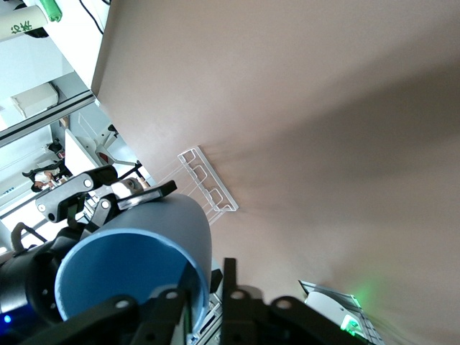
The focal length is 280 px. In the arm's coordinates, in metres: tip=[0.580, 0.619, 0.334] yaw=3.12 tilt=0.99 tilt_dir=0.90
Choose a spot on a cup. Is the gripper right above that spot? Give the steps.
Cup: pixel (122, 272)
Where the gripper would land: (213, 274)
Gap right in the picture ≈ -0.061 m
Gap up in the picture ≈ -0.036 m
Picture right, in the arm's axes = (cos(yaw), sin(yaw)) = (cos(3.12), sin(3.12)) = (-1.000, 0.022)
Picture up, in the arm's axes = (-sin(yaw), cos(yaw)) = (-0.022, -1.000)
Move = gap right · picture right + gap up · picture up = -0.061 · (-1.000, 0.022) + (-0.036) · (-0.022, -1.000) = (0.062, 0.035) m
Goal = tip + move = (0.580, 0.619) + (0.062, 0.035) = (0.642, 0.654) m
Length of the move = √(0.062² + 0.035²) = 0.071 m
Lined up (within 0.02 m)? 0.071 ≥ 0.02, so no
